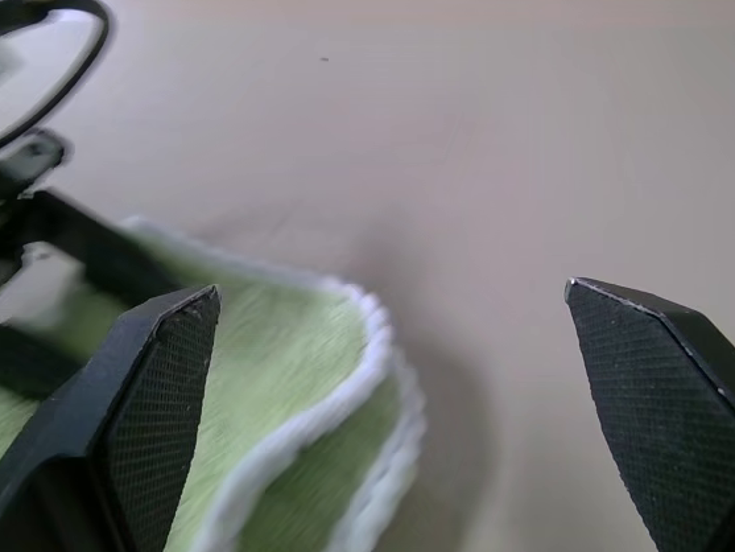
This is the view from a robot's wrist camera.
**Find the real distance, not the image one, between the spot at (90, 388) and the spot at (118, 361). Answer in a sentence.**
I get 0.5 cm.

**Determine the distance from the spot at (132, 404) to the spot at (634, 450). Tell me briefly.**
About 7.3 cm, straight-line.

**Determine whether the spot at (90, 388) is located at a distance greater than 3 cm from the camera. (Y/N)**
Y

**Need the camera-distance difference: the spot at (337, 519) minus the spot at (676, 427). Answer in a sentence.**
The spot at (337, 519) is 7.5 cm farther back.

**Depth estimate for the spot at (118, 361), please. Tell me briefly.**
Close to 6.6 cm.

**The spot at (132, 404): less than 10 cm from camera? (Y/N)**
Y

**how far away is the spot at (323, 507) from the camera in this shot
Tell me briefly.**
14.8 cm, roughly.

**what is distance of the spot at (634, 450) to the camera
Tell me briefly.**
8.2 cm.

